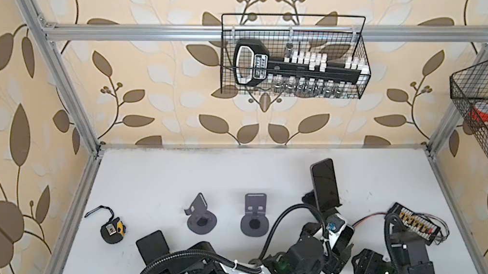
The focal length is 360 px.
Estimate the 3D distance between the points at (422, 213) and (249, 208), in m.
0.50
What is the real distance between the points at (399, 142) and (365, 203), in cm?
32.3
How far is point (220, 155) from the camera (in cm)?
121.3
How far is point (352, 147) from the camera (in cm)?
125.6
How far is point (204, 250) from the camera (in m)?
0.56
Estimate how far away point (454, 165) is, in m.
1.17
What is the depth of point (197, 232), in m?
1.02
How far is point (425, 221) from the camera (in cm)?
101.7
